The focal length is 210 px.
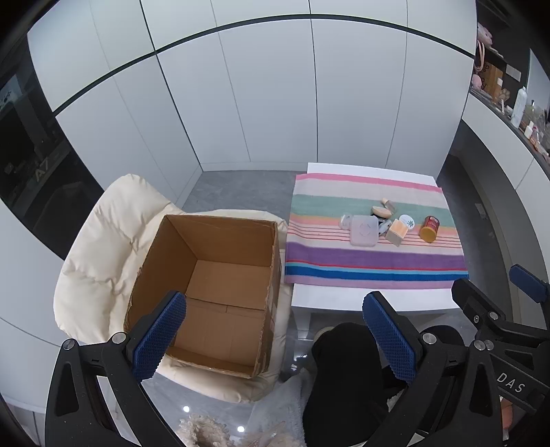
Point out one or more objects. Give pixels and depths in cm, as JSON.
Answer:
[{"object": "cream padded chair", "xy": [102, 248], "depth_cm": 43.9}]

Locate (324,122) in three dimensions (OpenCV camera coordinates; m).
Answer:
(0.295, -0.637, 1.083)

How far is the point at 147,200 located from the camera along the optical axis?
0.546 meters

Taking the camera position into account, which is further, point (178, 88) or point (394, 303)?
point (178, 88)

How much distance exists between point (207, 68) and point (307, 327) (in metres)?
1.434

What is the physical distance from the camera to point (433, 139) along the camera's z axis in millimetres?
935

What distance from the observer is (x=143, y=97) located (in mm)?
827

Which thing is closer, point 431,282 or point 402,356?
point 402,356

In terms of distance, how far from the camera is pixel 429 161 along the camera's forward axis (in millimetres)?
1075

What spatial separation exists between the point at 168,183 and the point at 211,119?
1.643 feet

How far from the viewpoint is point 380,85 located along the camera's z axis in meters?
0.799

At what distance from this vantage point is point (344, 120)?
41.00 inches

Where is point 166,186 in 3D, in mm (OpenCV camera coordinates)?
(-681, -292, 1200)

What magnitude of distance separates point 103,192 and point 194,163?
83.9 centimetres

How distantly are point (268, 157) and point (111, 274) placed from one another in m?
1.206

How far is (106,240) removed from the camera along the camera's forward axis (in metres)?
0.451

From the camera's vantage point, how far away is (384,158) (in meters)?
1.179

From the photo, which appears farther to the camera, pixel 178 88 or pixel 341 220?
pixel 178 88
